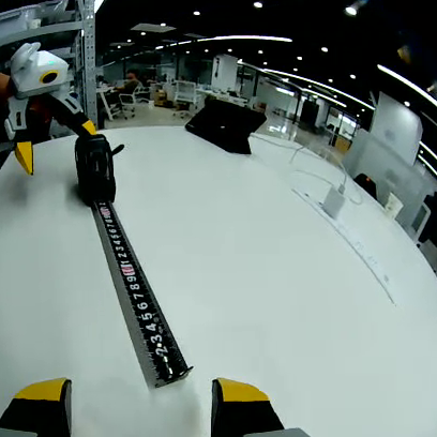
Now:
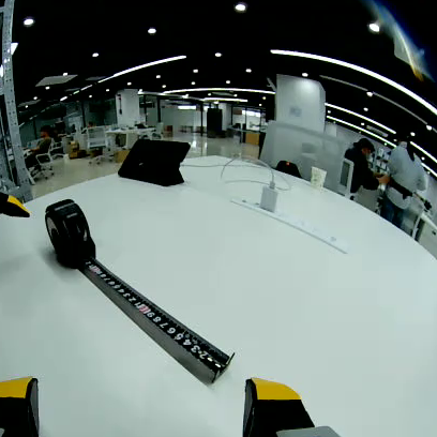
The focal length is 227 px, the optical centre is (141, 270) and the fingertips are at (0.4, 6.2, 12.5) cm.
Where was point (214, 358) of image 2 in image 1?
[171, 360]
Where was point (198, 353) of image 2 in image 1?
[156, 346]
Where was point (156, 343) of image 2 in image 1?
[123, 314]
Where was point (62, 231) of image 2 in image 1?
[83, 165]
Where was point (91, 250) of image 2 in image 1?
[111, 191]
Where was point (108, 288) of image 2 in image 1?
[106, 236]
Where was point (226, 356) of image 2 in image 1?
[184, 364]
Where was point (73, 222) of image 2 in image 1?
[95, 158]
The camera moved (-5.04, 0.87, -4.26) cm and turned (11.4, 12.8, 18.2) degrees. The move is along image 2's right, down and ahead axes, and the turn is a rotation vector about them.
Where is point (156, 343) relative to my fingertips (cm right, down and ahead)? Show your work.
Match in image 1: (123, 314)
Lens distortion: small
Without the rotation = (123, 314) rotated by (-11.4, -12.8, -18.2) degrees = (92, 378)
Shift in x = 92 - 156 = -64 px
Pixels from centre = 92 - 141 = -49 px
Depth = (focal length * move right - pixels from centre * move ahead) / shift = (227 * (-5.04) - (-49) * (-4.26)) / (-64) = (-1144.08 - 208.74) / (-64) = -1352.82 / (-64) = 21.1 cm
Right of the camera: about 1.5 cm
Down from the camera: about 7.0 cm
Offset = (right, down, depth) - fingertips = (1.5, 7.0, 21.1) - (0.4, 6.2, 12.5) = (1.1, 0.8, 8.6) cm
Is that point where the fingertips would close? no
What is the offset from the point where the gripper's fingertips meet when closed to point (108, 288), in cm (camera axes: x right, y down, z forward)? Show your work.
Match in image 1: (106, 236)
Lens distortion: small
Without the rotation = (106, 236) rotated by (-11.4, -12.8, -18.2) degrees = (50, 302)
Shift in x = 50 - 108 = -58 px
Pixels from centre = 50 - 141 = -91 px
Depth = (focal length * move right - pixels from centre * move ahead) / shift = (227 * (-5.04) - (-91) * (-4.26)) / (-58) = (-1144.08 - 387.66) / (-58) = -1531.74 / (-58) = 26.4 cm
Right of the camera = (x - centre x) * depth / focal length = (108 - 141) * 26.4 / 227 = -3.8 cm
Down from the camera = (y - centre y) * depth / focal length = (288 - 270) * 26.4 / 227 = 2.1 cm
Offset = (right, down, depth) - fingertips = (-3.8, 2.1, 26.4) - (0.4, 6.2, 12.5) = (-4.2, -4.1, 13.9) cm
Is that point where the fingertips would close? no
